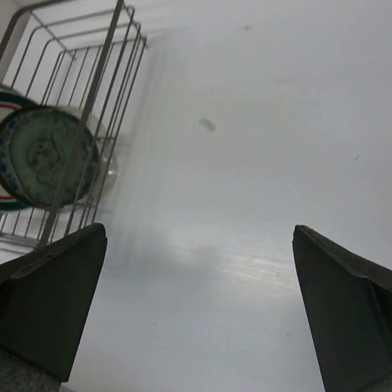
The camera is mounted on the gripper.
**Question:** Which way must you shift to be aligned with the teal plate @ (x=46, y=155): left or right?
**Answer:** Left

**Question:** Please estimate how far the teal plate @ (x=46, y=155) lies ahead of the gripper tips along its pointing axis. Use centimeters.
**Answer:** 25.2 centimeters

